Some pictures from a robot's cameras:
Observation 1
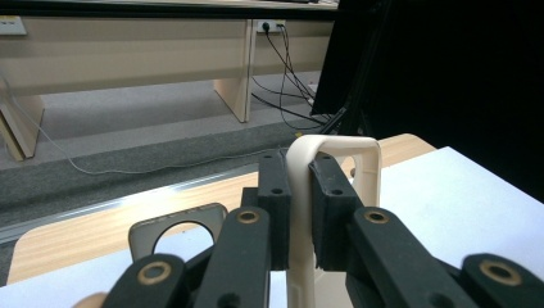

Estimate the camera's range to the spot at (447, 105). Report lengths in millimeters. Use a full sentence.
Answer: The range from the camera to the spot at (447, 105) is 1142 millimetres.
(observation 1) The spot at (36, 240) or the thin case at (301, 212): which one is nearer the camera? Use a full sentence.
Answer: Between the spot at (36, 240) and the thin case at (301, 212), the one more in the foreground is the thin case at (301, 212).
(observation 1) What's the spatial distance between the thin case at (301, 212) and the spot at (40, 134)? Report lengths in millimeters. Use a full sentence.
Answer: A straight line from the thin case at (301, 212) to the spot at (40, 134) would be 2018 millimetres long.
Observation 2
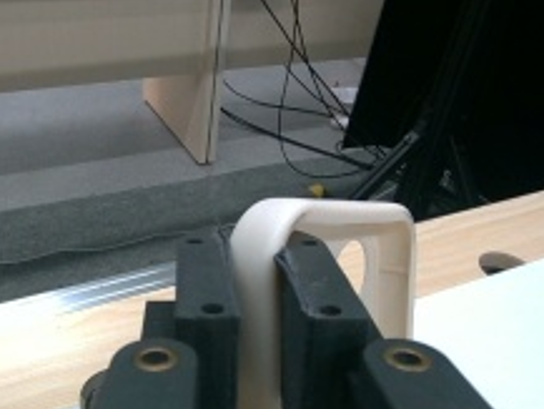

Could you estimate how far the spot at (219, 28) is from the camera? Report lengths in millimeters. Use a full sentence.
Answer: The spot at (219, 28) is at a depth of 1598 millimetres.
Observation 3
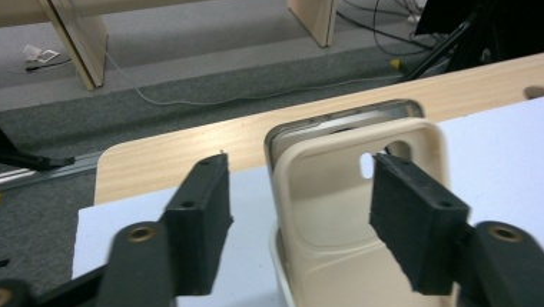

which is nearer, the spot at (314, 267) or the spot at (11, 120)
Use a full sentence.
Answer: From the camera's viewpoint, the closer of the spot at (314, 267) and the spot at (11, 120) is the spot at (314, 267).
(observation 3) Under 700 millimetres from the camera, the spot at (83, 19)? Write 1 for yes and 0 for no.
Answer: 0
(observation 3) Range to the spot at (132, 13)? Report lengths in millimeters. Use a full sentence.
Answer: From where the picture was taken, the spot at (132, 13) is about 2076 millimetres away.
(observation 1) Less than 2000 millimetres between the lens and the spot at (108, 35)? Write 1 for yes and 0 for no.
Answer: 1
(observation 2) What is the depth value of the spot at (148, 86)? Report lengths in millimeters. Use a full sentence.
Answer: In camera coordinates, the spot at (148, 86) has a depth of 2161 millimetres.
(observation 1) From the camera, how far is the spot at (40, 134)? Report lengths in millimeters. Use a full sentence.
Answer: The distance between the lens and the spot at (40, 134) is 1594 millimetres.
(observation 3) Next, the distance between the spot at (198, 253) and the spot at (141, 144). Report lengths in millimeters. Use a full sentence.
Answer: Measured point to point, the spot at (198, 253) and the spot at (141, 144) are 308 millimetres apart.
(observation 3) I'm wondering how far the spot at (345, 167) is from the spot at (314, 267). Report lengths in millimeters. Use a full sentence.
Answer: The Euclidean distance from the spot at (314, 267) to the spot at (345, 167) measures 58 millimetres.
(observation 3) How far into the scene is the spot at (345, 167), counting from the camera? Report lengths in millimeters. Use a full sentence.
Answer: The picture puts the spot at (345, 167) at a depth of 140 millimetres.
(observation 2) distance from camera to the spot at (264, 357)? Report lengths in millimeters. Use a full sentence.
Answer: Looking through the camera, the spot at (264, 357) is about 95 millimetres away.
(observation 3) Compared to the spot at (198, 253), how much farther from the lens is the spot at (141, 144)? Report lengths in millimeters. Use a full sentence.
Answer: The range offset of the spot at (141, 144) beyond the spot at (198, 253) is 277 millimetres.
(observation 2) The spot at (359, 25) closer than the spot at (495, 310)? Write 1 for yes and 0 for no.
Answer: 0
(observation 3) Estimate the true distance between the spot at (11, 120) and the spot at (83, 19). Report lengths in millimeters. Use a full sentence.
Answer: The direct distance between the spot at (11, 120) and the spot at (83, 19) works out to 553 millimetres.
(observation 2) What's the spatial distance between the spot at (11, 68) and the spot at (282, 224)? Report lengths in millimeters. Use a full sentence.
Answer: The distance from the spot at (11, 68) to the spot at (282, 224) is 1511 millimetres.
